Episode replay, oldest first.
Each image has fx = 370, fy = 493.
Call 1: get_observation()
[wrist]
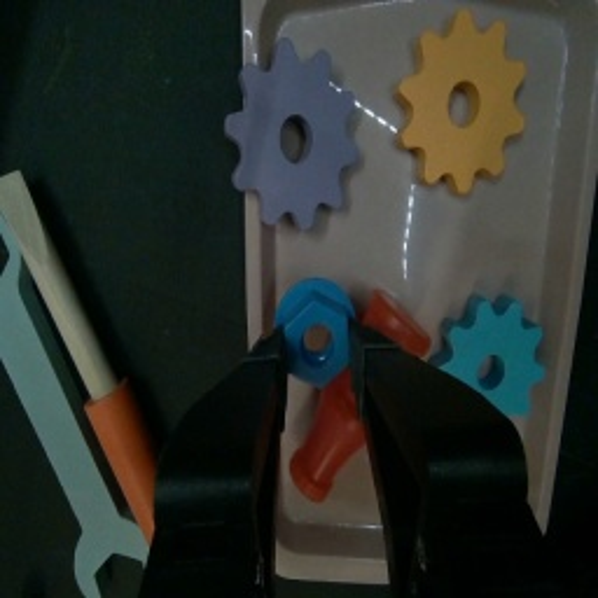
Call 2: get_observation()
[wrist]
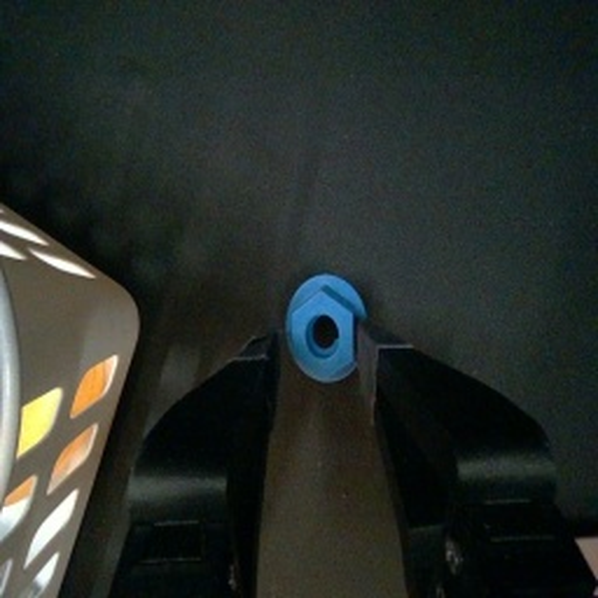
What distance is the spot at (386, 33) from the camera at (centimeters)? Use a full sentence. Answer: The distance between the camera and the spot at (386, 33) comes out to 17.6 centimetres.
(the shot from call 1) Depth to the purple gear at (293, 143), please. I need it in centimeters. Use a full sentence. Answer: Along the camera's viewing axis, the purple gear at (293, 143) is 14.8 centimetres out.
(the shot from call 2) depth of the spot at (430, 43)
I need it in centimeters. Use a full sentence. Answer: The z-distance from the camera to the spot at (430, 43) is 17.5 centimetres.
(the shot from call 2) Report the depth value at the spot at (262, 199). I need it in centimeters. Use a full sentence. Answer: The depth of the spot at (262, 199) is 18.1 centimetres.
